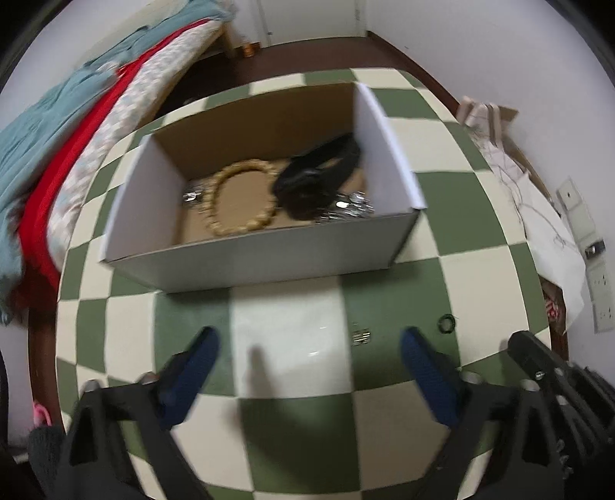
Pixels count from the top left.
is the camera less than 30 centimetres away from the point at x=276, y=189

Yes

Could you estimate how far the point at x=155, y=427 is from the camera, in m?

0.042 metres

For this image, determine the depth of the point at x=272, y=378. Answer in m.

0.139 metres

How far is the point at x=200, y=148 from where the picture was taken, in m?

0.176 metres

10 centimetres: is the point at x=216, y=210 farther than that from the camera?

Yes

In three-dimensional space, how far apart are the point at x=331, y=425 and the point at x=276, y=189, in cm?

15.9 centimetres

